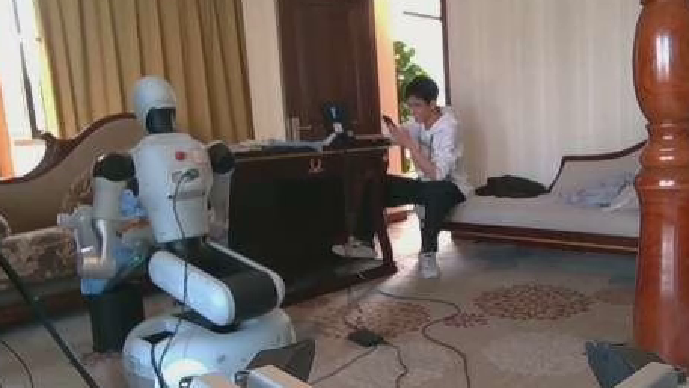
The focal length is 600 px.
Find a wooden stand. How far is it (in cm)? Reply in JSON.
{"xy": [674, 183], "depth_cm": 66.6}
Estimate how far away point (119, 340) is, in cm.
246.6
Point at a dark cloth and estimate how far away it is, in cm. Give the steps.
Pixel: (516, 187)
Endpoints: (483, 186), (543, 186)
Size in the image = 543 − 483 = 60 px
Real size ≈ 41.6 cm
Distance from the camera = focal length × real size / size in the image = 600 × 41.6 / 60 = 416.0 cm
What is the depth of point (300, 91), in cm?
463.4
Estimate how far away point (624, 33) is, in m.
3.662
